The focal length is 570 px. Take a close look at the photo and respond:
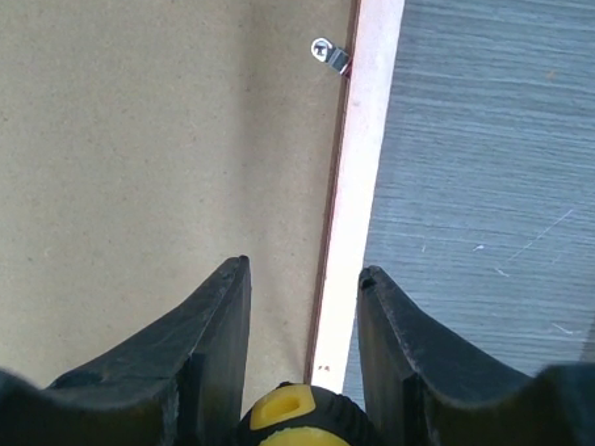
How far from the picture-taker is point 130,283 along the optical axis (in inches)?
10.17

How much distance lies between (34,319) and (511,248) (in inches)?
8.80

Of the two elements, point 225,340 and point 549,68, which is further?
point 549,68

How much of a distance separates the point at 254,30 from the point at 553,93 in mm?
128

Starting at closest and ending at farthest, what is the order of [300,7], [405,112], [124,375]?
[124,375] < [300,7] < [405,112]

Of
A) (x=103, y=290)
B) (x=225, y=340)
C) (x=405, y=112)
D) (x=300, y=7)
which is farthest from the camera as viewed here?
(x=103, y=290)

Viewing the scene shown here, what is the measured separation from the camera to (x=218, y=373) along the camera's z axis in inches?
4.01

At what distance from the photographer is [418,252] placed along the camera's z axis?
0.862 feet

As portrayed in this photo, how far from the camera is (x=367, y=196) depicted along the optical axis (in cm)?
23.5

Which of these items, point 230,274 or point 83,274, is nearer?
point 230,274

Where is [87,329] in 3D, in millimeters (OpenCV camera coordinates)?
(-97, 50, 268)

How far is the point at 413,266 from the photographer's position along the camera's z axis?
26.6 cm

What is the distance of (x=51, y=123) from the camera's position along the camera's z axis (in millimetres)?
227

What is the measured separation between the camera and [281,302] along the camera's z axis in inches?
10.44

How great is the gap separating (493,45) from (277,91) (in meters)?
0.090

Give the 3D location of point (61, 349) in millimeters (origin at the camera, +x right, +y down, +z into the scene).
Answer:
(-111, 60, 273)

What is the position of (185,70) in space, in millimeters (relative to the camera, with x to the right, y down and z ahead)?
(-43, -59, 220)

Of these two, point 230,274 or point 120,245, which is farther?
point 120,245

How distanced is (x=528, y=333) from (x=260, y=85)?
0.180 metres

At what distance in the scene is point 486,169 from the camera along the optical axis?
0.248 m

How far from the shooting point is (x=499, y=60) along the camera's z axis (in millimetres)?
230

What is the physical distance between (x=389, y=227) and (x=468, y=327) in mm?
69

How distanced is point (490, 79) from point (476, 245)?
0.251 feet
